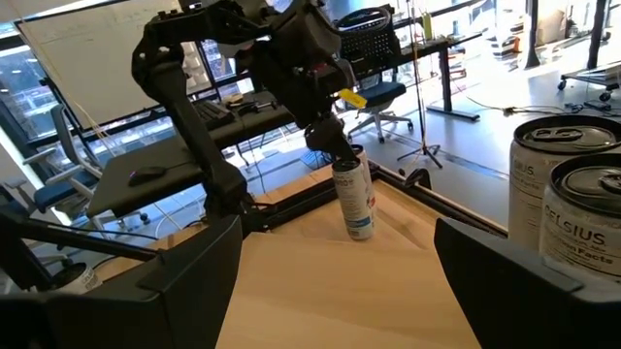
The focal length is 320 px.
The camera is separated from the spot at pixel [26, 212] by 2.4 m.
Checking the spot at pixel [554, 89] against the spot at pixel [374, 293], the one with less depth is the spot at pixel [374, 293].
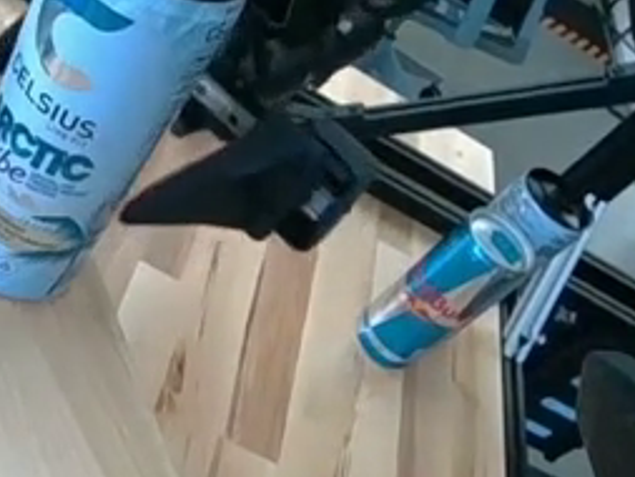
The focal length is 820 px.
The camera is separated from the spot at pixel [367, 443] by 0.6 m.
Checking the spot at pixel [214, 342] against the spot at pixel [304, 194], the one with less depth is the spot at pixel [304, 194].
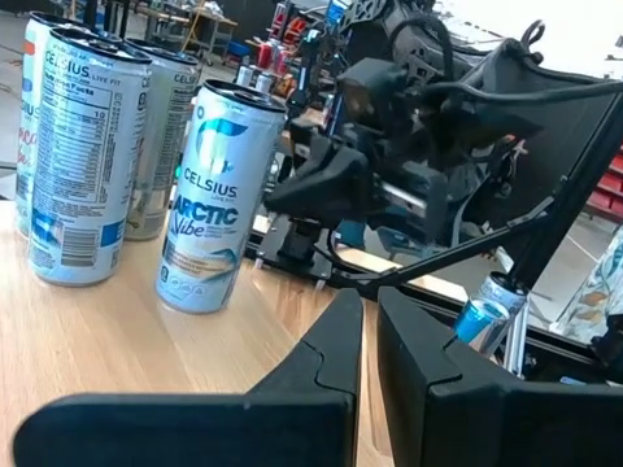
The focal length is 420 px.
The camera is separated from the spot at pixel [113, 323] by 0.3 m.
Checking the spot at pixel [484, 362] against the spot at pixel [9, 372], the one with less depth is the spot at pixel [484, 362].
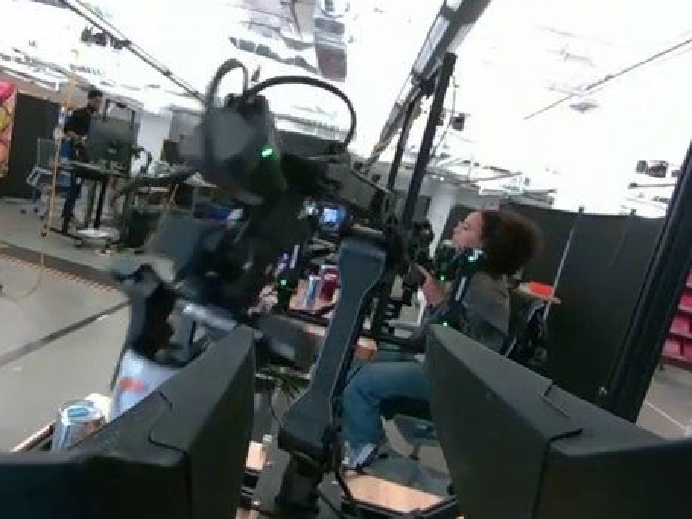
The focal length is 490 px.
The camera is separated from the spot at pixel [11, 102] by 4.8 m.
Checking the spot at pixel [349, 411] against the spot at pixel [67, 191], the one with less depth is the spot at pixel [349, 411].
